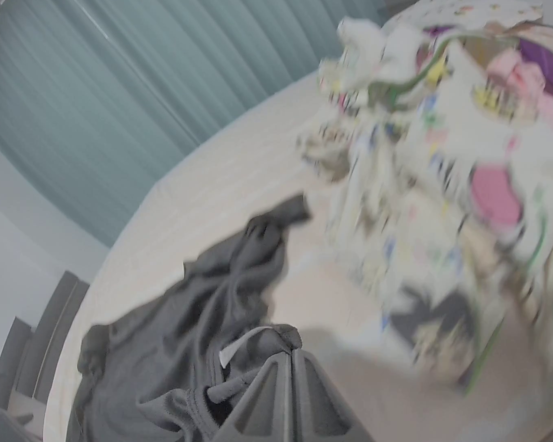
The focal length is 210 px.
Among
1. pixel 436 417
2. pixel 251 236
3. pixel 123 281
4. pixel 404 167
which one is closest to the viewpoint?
pixel 436 417

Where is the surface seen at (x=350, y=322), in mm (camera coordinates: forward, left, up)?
(116, -46, -62)

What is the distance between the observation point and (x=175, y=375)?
0.438ft

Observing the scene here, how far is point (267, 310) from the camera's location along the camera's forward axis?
15.3cm

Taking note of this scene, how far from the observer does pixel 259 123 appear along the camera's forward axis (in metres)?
0.63

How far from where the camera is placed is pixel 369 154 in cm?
12.8

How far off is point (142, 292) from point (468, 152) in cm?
42.4

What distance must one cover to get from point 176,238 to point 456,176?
400mm

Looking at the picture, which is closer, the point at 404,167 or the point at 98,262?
the point at 404,167

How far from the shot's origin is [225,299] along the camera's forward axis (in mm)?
157

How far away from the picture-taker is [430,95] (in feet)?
0.29

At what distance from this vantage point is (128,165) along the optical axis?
1.50m

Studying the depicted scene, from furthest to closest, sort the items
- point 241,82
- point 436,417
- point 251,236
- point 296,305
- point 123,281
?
point 241,82
point 123,281
point 251,236
point 296,305
point 436,417

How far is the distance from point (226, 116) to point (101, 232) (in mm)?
1785

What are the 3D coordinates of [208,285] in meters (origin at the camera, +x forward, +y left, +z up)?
(0.179, 0.062, -0.058)

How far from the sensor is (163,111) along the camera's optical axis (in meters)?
1.29

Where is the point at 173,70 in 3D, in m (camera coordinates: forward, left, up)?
(1.135, 0.663, 0.984)

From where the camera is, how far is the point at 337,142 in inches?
6.86

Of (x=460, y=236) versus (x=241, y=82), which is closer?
(x=460, y=236)

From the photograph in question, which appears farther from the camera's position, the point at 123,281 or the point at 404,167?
the point at 123,281

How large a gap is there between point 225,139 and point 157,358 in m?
0.75

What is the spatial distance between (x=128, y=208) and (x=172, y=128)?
2.957 ft

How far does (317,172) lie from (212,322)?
0.576ft
